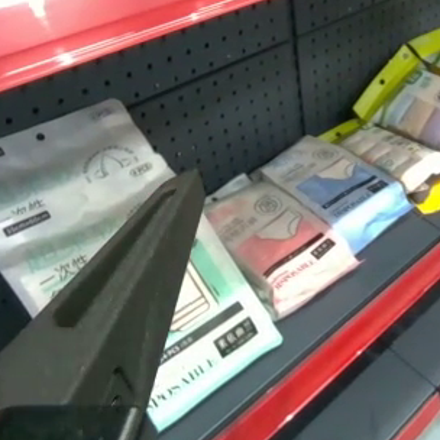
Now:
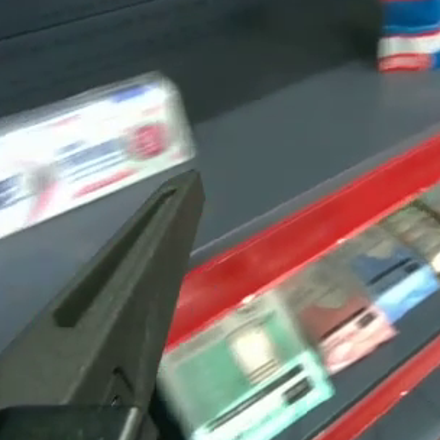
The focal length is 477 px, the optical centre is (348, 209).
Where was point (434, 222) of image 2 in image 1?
[401, 139]
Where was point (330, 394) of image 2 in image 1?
[279, 340]
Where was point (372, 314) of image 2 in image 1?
[332, 240]
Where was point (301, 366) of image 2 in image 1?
[239, 306]
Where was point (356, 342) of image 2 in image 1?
[312, 274]
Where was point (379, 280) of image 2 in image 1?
[339, 201]
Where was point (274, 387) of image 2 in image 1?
[204, 332]
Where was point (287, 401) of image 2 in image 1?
[222, 350]
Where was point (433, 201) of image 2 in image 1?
[398, 118]
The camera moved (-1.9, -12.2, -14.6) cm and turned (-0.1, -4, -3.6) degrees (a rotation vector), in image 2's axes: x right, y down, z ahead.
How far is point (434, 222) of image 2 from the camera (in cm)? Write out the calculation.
Same point in image 1: (401, 139)
Lens distortion: small
Without the rotation = (401, 139) rotated by (0.1, 4, 3.6) degrees = (439, 142)
Parallax in y = 142 − 222 = -80 px
Pixels from centre = 142 − 209 = -67 px
Depth = (focal length × move down − pixels from centre × move ahead) / parallax = (477 × (-12.2) − (-67) × (-14.6)) / (-80) = (-5819.4 − 978.2) / (-80) = -6797.6 / (-80) = 85.0 cm
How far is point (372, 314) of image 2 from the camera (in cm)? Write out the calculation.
Same point in image 1: (332, 240)
Lens distortion: small
Without the rotation = (332, 240) rotated by (0.1, 4, 3.6) degrees = (363, 239)
Parallax in y = 239 − 314 = -75 px
Pixels from centre = 239 − 209 = 30 px
Depth = (focal length × move down − pixels from centre × move ahead) / parallax = (477 × (-12.2) − 30 × (-14.6)) / (-75) = (-5819.4 − (-438)) / (-75) = -5381.4 / (-75) = 71.8 cm
